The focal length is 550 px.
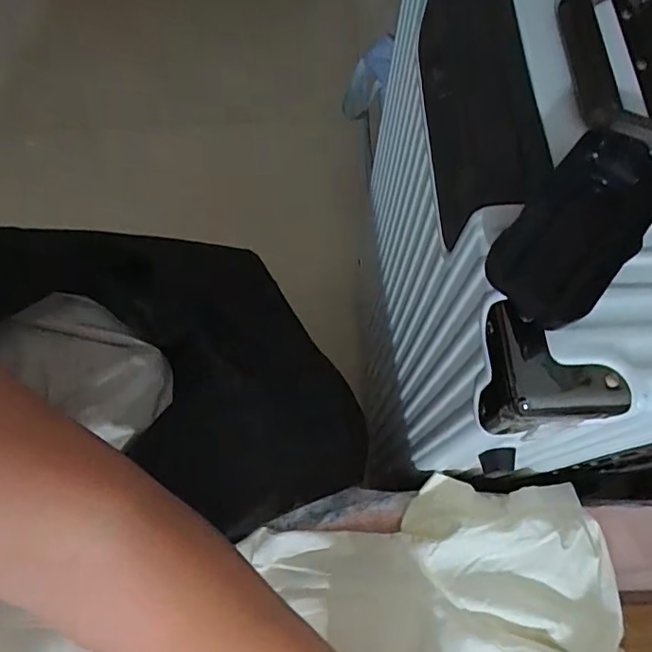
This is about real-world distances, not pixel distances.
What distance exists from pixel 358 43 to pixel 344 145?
257mm

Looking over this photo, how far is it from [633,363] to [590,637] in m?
0.255

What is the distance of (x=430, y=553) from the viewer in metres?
0.426

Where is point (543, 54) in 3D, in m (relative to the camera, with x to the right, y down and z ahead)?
(0.135, -0.168, 0.328)

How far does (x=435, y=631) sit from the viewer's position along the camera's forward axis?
1.295 ft

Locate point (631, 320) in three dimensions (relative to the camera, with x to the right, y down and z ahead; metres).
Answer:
(0.148, -0.003, 0.260)

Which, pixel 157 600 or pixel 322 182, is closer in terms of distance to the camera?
pixel 157 600

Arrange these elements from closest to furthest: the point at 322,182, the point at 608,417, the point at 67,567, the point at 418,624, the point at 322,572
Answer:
the point at 67,567 < the point at 608,417 < the point at 418,624 < the point at 322,572 < the point at 322,182

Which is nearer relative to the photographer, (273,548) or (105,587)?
(105,587)

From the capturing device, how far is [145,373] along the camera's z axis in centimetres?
41.3

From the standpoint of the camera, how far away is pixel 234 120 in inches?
37.21

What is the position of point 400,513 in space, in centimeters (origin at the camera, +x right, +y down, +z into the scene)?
(6.4, 15.8, 46.7)

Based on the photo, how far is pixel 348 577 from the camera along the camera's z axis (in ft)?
1.430

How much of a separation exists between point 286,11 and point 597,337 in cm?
42.6

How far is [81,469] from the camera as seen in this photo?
0.771ft

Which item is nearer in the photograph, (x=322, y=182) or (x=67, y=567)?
(x=67, y=567)

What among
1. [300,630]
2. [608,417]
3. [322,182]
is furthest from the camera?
[322,182]

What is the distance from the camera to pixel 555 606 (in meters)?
0.409

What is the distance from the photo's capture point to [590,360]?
255mm

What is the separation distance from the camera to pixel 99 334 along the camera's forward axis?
0.431 metres

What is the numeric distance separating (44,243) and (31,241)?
0.033ft

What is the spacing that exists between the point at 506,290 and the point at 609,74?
153mm

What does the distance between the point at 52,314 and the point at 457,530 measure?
349 millimetres
